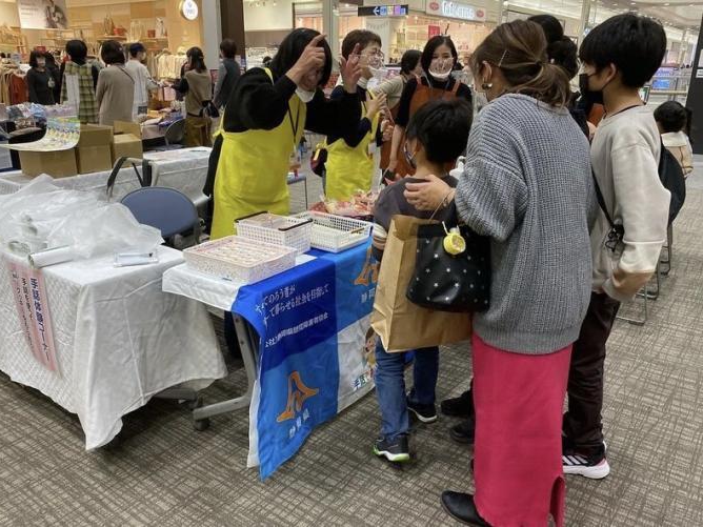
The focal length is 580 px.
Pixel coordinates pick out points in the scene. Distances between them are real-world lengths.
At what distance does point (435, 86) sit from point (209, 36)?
615 cm

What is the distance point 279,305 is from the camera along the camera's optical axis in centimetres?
177

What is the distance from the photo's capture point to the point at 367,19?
12.7 metres

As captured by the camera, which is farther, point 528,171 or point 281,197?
point 281,197

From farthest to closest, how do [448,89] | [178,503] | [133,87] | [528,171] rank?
[133,87]
[448,89]
[178,503]
[528,171]

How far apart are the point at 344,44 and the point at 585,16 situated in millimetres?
14943

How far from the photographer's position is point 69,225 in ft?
6.65

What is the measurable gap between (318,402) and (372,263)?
56cm

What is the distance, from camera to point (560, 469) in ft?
4.98

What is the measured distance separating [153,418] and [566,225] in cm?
170

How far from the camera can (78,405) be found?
1912 mm

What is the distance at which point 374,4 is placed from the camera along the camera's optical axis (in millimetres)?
13090

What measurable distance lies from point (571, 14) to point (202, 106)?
44.4ft

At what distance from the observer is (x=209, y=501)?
1804mm

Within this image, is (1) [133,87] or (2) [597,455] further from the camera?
(1) [133,87]

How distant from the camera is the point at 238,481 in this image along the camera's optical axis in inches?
74.8

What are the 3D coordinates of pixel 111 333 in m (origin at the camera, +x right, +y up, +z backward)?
(-0.77, -0.23, -1.84)

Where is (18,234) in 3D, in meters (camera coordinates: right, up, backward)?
(-1.18, 0.10, -2.03)

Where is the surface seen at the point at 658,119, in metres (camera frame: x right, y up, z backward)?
(2.01, 0.94, -3.78)

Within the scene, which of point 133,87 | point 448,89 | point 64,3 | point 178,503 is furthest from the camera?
point 64,3

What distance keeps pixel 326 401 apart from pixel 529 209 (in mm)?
1206

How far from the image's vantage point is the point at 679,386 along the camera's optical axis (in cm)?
257
